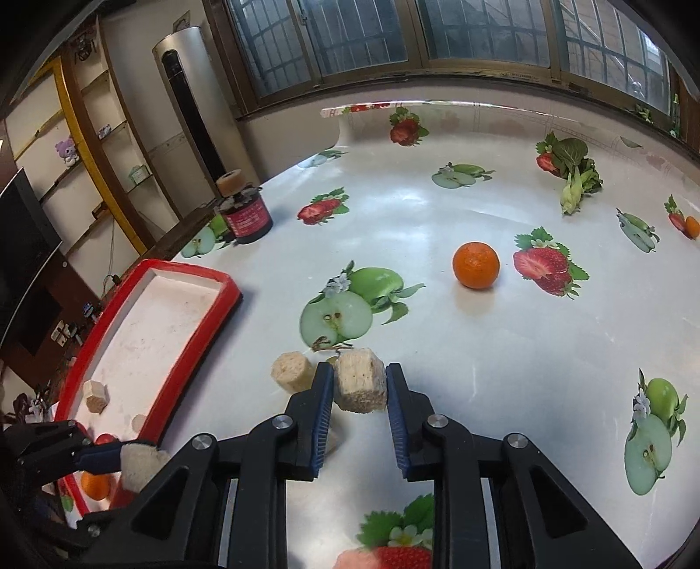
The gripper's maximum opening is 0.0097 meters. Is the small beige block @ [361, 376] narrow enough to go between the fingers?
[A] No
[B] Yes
A
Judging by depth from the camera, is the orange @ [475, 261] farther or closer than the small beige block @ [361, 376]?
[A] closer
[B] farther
B
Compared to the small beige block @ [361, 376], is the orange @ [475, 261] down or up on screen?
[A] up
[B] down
A
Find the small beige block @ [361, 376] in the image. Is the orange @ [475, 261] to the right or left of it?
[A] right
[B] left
A
